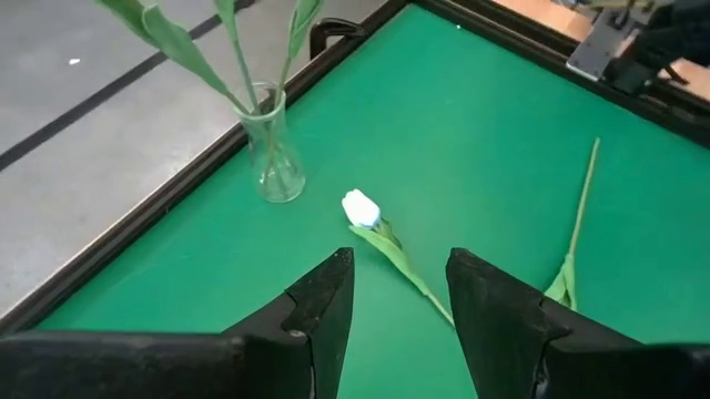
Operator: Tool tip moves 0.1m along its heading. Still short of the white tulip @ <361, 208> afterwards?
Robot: Yes
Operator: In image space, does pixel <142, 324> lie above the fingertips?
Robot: No
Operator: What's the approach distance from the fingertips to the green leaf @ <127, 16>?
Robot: 11.5cm
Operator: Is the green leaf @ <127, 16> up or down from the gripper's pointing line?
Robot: Up
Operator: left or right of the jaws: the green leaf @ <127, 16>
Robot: Left
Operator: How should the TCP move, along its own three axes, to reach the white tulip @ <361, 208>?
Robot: 0.8cm left, 9.0cm down and 28.4cm forward
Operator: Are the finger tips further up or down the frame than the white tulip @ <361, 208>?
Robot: Down
